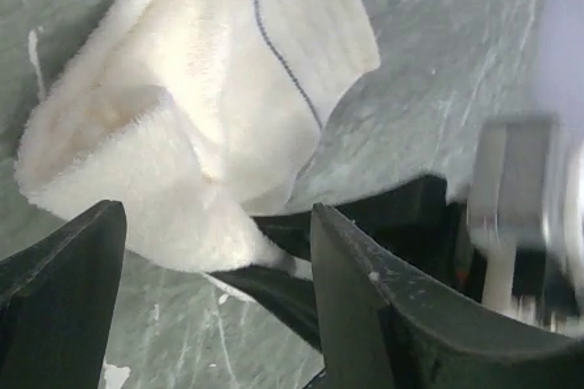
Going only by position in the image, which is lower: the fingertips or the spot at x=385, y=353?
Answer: the spot at x=385, y=353
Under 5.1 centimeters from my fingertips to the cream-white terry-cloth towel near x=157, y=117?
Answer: no
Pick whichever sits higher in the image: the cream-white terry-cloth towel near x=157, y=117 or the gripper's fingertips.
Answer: the cream-white terry-cloth towel near x=157, y=117
